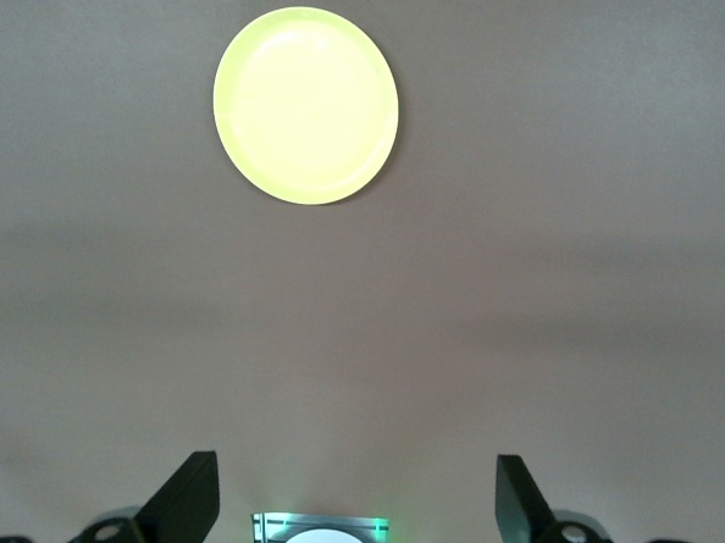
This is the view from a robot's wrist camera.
1. Suppose you drive the end effector forward by 8.7 inches. Would you still come up short of the yellow plate at pixel [305, 88]?
yes
2. teleop check: sideways distance from claw to the yellow plate at pixel [305, 88]?
Close to 3.0 inches left.
3. In the wrist image, what vertical offset does the yellow plate at pixel [305, 88] have from the end effector's pointing axis?
Estimate: 9.1 inches up.
